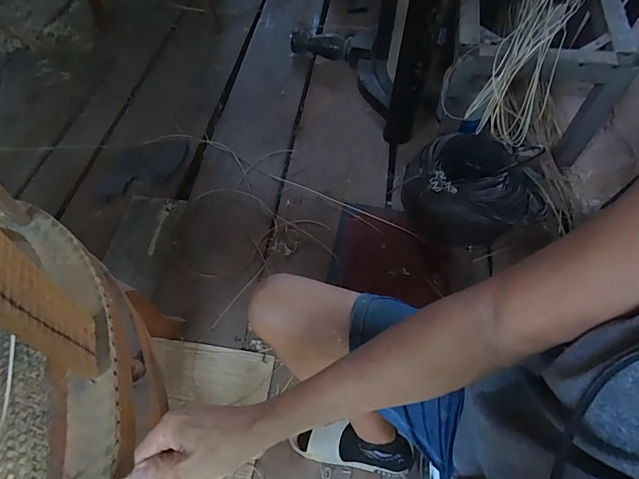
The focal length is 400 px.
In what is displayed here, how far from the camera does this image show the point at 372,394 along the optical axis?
0.370 metres

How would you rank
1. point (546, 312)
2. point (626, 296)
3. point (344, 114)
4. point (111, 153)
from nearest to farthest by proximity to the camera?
point (626, 296)
point (546, 312)
point (111, 153)
point (344, 114)

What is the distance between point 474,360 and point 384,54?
3.942ft

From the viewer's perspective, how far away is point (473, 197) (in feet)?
3.171

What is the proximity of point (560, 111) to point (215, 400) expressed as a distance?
1.275 metres

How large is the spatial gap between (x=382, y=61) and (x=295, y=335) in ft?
3.579

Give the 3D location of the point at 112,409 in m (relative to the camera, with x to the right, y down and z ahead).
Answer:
(-0.202, 0.166, 0.393)

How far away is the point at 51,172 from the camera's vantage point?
1.225 meters

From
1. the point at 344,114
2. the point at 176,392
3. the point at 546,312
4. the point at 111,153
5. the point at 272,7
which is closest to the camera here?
the point at 546,312

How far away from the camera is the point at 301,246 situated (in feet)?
3.475

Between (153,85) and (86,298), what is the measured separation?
1117 mm

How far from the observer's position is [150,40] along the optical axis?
1.433m

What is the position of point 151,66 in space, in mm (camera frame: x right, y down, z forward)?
(-576, -596, 1386)

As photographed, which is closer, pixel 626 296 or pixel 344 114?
pixel 626 296

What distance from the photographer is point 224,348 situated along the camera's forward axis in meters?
0.915

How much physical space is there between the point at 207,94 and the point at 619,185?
4.266 feet

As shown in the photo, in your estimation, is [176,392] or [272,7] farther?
[272,7]

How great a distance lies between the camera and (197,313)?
0.954 metres

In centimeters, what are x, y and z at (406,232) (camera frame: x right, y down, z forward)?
(22.9, -1.7, 106.4)

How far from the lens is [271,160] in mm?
1188

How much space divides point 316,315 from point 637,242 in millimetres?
348

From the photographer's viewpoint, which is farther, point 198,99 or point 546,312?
point 198,99

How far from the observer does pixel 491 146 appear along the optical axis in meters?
1.013
